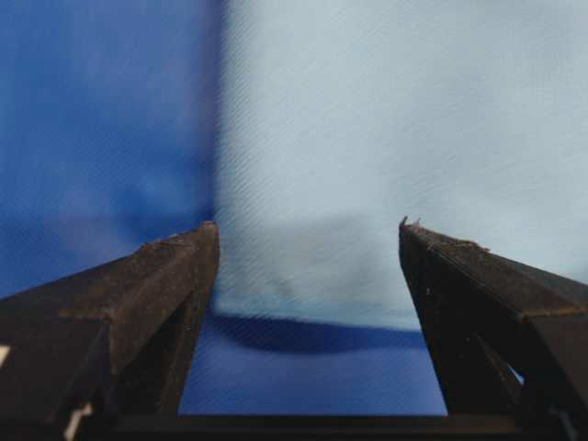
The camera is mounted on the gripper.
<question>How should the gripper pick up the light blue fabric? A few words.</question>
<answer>Pinch it gently by an edge.</answer>
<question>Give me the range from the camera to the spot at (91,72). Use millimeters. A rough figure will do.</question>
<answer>180 mm</answer>
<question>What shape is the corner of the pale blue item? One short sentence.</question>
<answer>It is roughly a right angle.</answer>
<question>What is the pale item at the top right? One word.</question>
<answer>Cloth</answer>
